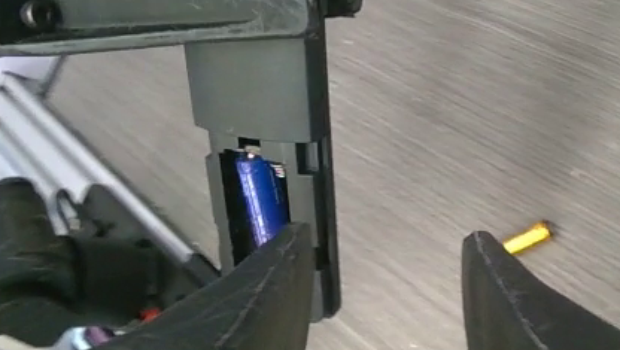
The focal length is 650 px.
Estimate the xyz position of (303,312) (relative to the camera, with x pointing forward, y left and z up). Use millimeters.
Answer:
(146, 1, -31)

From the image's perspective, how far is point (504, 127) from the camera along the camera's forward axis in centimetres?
34.1

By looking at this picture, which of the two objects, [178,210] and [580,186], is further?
[178,210]

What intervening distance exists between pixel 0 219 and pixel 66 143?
0.21 metres

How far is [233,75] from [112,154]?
0.42 m

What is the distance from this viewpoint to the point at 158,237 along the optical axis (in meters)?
0.50

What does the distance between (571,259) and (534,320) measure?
0.24m

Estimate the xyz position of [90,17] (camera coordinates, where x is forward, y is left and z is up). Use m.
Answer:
(0.168, 0.054, 0.039)

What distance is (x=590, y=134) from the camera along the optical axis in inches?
12.25

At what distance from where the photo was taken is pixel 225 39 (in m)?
0.15

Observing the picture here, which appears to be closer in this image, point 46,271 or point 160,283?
point 46,271

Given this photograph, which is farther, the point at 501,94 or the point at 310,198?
the point at 501,94

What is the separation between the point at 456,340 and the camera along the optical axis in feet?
1.11

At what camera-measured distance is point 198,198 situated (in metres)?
0.48

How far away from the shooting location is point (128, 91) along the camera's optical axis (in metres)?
0.56

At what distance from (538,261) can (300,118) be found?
205 millimetres

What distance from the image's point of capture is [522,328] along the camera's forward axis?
3.31 inches

